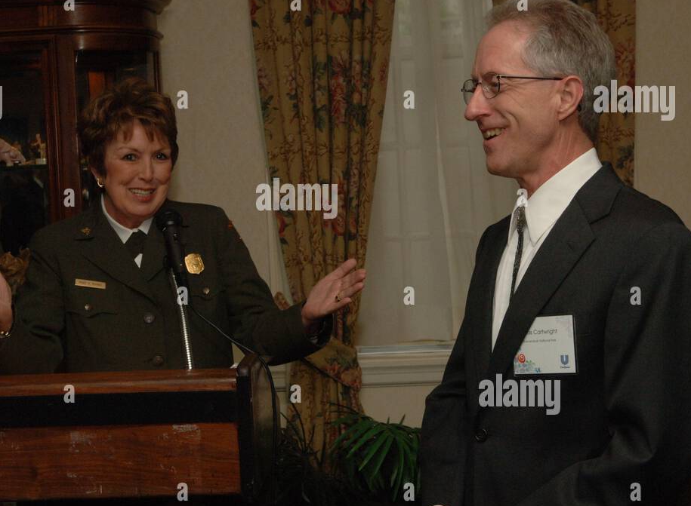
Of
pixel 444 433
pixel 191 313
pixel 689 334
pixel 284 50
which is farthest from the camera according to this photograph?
pixel 284 50

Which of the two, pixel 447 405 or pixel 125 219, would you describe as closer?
pixel 447 405

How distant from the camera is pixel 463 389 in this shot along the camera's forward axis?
6.18 feet

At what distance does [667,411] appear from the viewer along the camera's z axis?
58.1 inches

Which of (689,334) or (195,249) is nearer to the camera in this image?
(689,334)

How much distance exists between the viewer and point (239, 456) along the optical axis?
1571mm

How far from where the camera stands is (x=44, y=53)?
392 cm

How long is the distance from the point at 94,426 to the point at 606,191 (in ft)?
3.09

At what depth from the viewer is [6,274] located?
406 centimetres

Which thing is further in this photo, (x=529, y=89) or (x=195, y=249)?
(x=195, y=249)

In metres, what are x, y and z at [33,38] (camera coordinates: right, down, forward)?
(-1.28, -0.88, 3.90)

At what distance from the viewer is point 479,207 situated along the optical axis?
448cm

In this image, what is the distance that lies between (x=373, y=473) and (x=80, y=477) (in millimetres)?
2457

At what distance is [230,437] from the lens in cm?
157

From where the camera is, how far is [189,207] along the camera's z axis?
2.53 metres

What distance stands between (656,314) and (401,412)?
10.1 ft

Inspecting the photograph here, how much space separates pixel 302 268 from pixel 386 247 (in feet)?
1.37

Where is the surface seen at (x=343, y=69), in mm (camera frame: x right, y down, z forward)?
(-7, -827, 4357)

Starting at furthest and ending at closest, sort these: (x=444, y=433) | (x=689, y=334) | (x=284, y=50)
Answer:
(x=284, y=50) > (x=444, y=433) > (x=689, y=334)

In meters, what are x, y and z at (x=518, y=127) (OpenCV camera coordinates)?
(0.30, -0.22, 1.72)

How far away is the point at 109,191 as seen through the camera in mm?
2402

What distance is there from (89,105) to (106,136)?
0.14 meters

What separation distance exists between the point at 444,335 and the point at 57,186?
188 centimetres
